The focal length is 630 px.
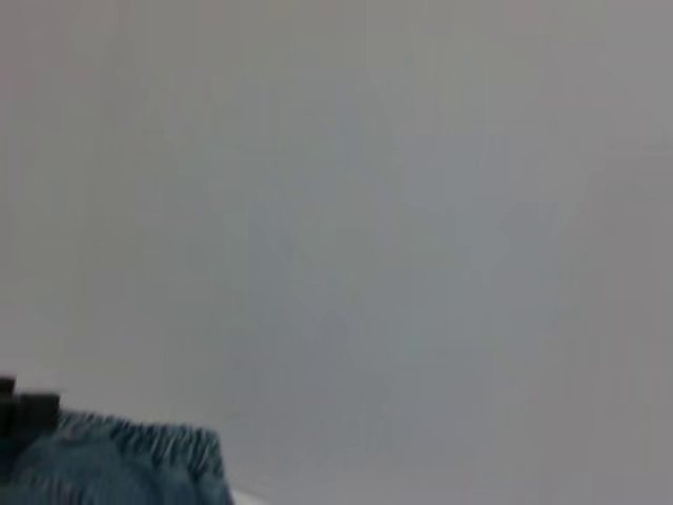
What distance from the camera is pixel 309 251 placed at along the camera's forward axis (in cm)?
50.3

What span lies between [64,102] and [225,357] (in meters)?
0.315

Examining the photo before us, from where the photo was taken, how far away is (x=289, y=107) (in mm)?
513

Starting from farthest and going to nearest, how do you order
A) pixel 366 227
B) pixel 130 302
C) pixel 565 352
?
1. pixel 130 302
2. pixel 366 227
3. pixel 565 352

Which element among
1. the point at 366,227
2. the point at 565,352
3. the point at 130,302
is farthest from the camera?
the point at 130,302

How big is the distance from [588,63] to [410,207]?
14.7 centimetres

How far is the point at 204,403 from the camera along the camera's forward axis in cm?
55.4

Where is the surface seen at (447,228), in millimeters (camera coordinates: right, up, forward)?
(73, 18, 447)

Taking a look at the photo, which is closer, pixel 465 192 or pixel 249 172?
pixel 465 192

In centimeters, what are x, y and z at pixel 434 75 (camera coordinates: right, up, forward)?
(6.5, 12.7, 45.3)

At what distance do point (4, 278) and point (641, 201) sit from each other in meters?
0.622

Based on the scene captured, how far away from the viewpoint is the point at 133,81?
59.8 cm

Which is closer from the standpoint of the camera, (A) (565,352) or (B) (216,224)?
(A) (565,352)

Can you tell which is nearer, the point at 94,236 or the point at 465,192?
the point at 465,192

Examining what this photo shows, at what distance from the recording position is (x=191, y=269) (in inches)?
22.15

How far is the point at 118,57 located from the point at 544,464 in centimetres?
50.8

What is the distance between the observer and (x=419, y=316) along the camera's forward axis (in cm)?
45.7

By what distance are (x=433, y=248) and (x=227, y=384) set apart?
219 mm

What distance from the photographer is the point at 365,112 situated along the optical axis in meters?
0.479

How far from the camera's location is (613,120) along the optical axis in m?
0.396

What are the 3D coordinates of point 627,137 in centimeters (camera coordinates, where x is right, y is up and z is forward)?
(17.3, 7.1, 39.2)

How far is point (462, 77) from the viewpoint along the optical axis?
443 mm

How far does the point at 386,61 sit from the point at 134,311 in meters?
0.325
